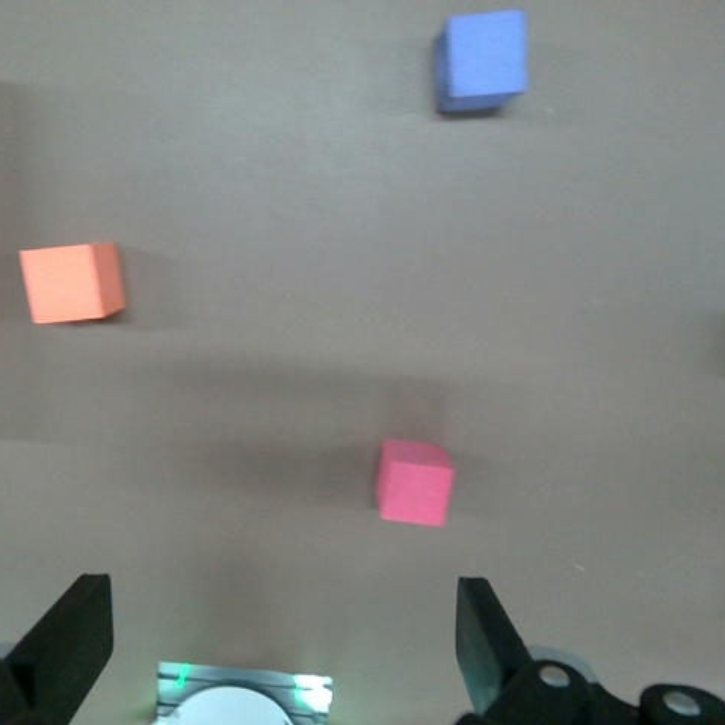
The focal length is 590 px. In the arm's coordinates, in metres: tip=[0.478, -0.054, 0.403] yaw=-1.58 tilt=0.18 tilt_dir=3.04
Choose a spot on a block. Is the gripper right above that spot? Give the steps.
Block: pixel (74, 283)
Going straight down, the gripper lands at: (318, 319)
Offset right in the picture: about -0.203 m
Offset up in the picture: about 0.047 m
Picture right, in the arm's axes = (cos(yaw), sin(yaw)) = (cos(-1.58), sin(-1.58)) = (-0.009, -1.000)
Picture up, in the arm's axes = (-sin(yaw), cos(yaw)) = (1.000, -0.009)
Move = offset right * picture right + offset up * picture up = -0.203 * (-0.009, -1.000) + 0.047 * (1.000, -0.009) = (0.049, 0.203) m
Target = tip + move = (0.478, -0.054) + (0.049, 0.203) = (0.527, 0.149) m
Length of the move = sqrt(0.049^2 + 0.203^2) = 0.209 m
Lined up (within 0.02 m)? 0.209 >= 0.02, so no
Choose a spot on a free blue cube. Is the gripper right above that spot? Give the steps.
Free blue cube: pixel (481, 46)
Going straight down, the gripper lands at: (318, 319)
Offset right in the picture: about 0.132 m
Offset up in the picture: about 0.221 m
Picture right, in the arm's axes = (cos(yaw), sin(yaw)) = (cos(-1.58), sin(-1.58)) = (-0.009, -1.000)
Picture up, in the arm's axes = (-sin(yaw), cos(yaw)) = (1.000, -0.009)
Move = offset right * picture right + offset up * picture up = 0.132 * (-0.009, -1.000) + 0.221 * (1.000, -0.009) = (0.220, -0.134) m
Target = tip + move = (0.478, -0.054) + (0.220, -0.134) = (0.698, -0.188) m
Length of the move = sqrt(0.220^2 + (-0.134)^2) = 0.258 m
Lined up (within 0.02 m)? 0.258 >= 0.02, so no
